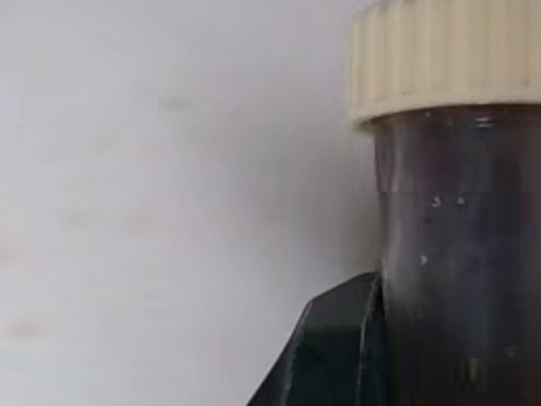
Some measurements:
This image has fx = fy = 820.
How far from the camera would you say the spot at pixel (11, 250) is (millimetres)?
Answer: Around 115 millimetres.
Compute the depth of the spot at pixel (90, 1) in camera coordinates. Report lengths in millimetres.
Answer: Its depth is about 117 millimetres.
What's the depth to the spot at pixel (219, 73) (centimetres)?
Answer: I'd say 11.4 centimetres.
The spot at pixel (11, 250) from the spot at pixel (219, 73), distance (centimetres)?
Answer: That's roughly 3.6 centimetres.
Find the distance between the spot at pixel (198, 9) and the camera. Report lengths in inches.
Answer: Approximately 4.5 inches.
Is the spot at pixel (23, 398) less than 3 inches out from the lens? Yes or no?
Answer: no
